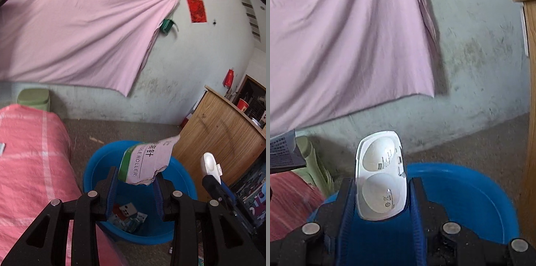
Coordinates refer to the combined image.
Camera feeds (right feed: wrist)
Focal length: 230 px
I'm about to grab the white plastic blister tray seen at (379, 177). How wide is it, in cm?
2.8 centimetres
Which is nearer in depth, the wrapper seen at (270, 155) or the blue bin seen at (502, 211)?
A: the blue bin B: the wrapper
B
